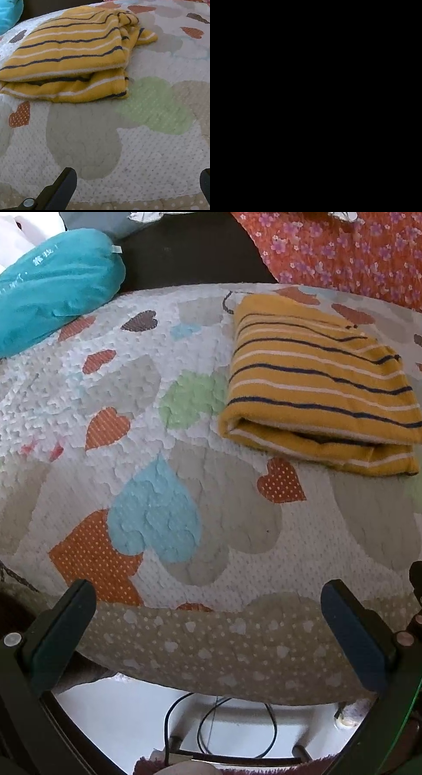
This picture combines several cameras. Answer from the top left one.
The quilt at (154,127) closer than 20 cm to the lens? yes
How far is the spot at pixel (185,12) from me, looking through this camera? 38.6 cm
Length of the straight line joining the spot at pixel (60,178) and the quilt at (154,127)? 10.9 cm
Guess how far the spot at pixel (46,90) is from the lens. 19.3 cm
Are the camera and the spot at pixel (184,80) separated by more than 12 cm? yes
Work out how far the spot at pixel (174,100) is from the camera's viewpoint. 18.3 cm
